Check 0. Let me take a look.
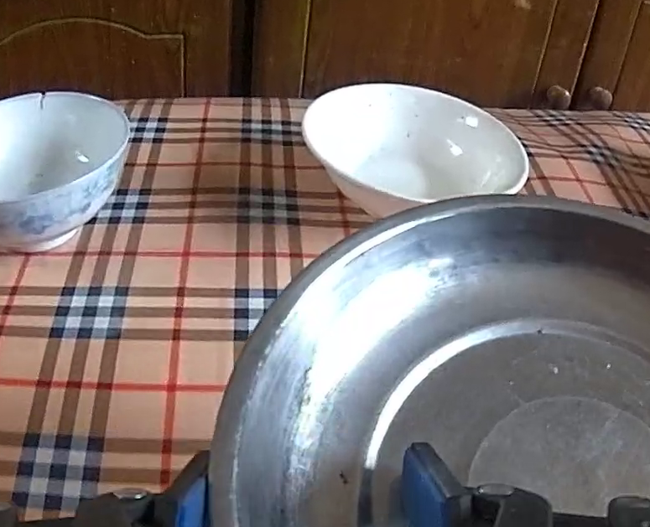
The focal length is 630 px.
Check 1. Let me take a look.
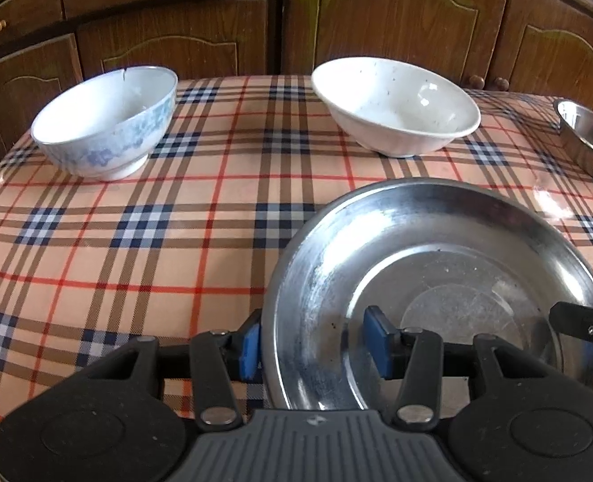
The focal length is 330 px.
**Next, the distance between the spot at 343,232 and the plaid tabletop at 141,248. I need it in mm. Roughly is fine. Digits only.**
133

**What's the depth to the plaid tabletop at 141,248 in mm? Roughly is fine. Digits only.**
208

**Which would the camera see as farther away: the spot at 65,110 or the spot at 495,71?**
spot at 495,71

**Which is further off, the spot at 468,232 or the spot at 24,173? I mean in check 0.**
spot at 24,173

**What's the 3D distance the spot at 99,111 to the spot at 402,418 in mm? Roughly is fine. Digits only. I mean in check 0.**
306

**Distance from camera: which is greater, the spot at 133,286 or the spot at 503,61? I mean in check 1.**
spot at 503,61

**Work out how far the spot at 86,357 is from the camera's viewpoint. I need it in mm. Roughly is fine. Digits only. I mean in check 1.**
155

